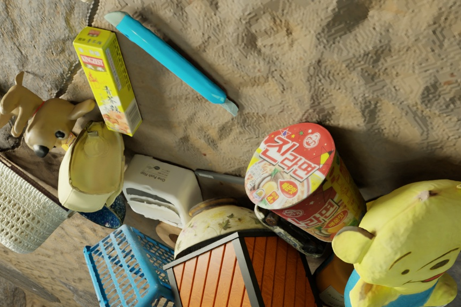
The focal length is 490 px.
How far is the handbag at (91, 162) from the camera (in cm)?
71.5
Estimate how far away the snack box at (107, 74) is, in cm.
59.1
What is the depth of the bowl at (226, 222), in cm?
69.0
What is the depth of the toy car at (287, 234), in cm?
63.7
